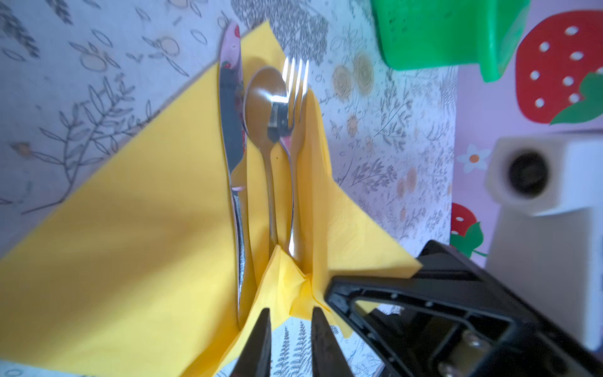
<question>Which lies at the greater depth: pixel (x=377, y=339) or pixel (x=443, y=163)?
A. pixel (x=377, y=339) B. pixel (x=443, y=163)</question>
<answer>B.</answer>
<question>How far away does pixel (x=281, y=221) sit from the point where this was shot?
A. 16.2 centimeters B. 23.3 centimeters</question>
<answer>A.</answer>
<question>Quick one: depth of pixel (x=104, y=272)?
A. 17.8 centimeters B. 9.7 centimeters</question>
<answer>B.</answer>
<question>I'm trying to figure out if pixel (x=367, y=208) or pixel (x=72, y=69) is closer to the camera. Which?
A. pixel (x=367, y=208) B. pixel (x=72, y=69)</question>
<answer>B.</answer>
